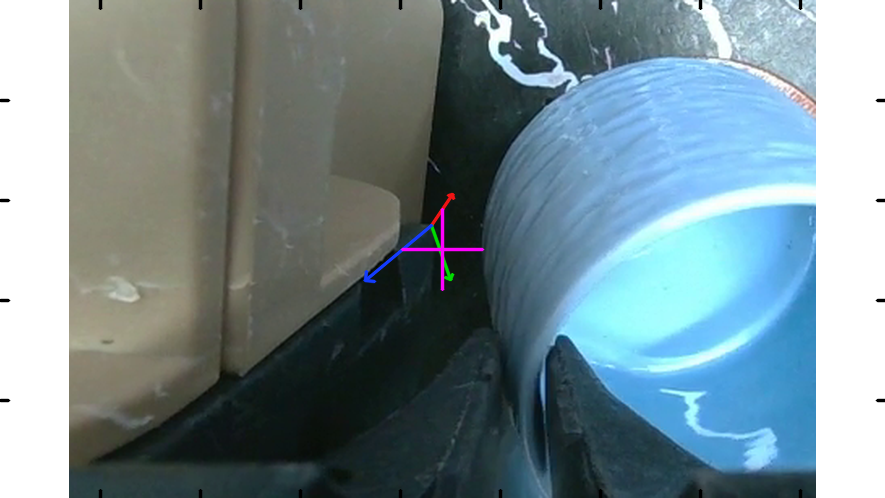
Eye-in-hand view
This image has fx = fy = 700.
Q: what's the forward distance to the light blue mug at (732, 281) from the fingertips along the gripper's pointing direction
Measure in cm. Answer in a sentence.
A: The along-axis distance from the fingertips to the light blue mug at (732, 281) works out to 2.9 cm.
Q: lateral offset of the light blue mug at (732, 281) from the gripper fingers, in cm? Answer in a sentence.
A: Seen from the wrist camera, the light blue mug at (732, 281) is offset from the fingertips by 5.5 cm to the right.
